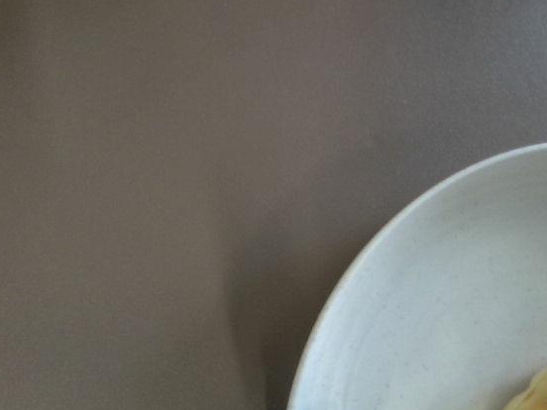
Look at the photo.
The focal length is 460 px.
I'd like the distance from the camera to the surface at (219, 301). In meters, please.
0.159 meters

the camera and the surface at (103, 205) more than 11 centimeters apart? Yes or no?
yes

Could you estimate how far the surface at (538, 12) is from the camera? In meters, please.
0.177 meters

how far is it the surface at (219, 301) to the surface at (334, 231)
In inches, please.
1.9 inches

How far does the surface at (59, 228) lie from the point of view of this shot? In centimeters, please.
15.6 centimeters

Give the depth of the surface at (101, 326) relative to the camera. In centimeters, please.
15.5 centimeters

